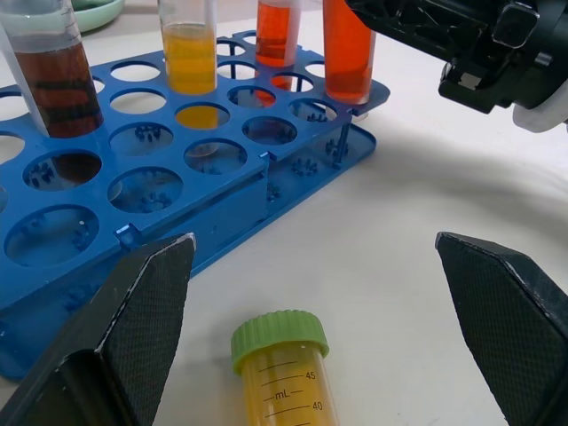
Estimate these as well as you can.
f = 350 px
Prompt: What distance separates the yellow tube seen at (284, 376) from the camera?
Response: ~0.123 meters

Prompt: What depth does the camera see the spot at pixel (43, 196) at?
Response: ~0.138 meters

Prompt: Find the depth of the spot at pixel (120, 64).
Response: ~0.224 meters

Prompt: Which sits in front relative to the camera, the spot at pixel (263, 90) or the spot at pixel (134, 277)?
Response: the spot at pixel (134, 277)

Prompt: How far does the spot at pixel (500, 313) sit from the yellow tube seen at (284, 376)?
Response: ~0.077 meters

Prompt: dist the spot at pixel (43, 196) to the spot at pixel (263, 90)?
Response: ~0.137 meters

